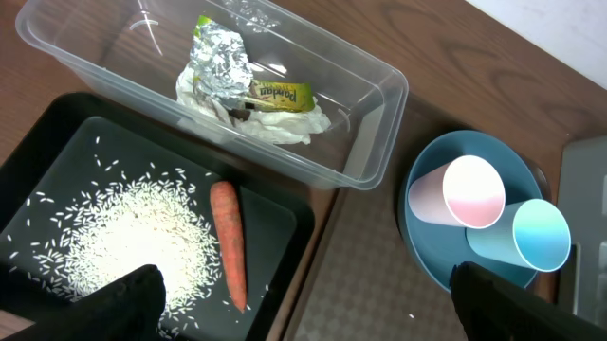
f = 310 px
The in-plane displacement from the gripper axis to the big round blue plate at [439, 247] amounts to 6.6 inches right and 7.3 inches down.
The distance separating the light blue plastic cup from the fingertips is 14.7 inches.
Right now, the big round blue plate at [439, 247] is 13.5 inches from the gripper tips.
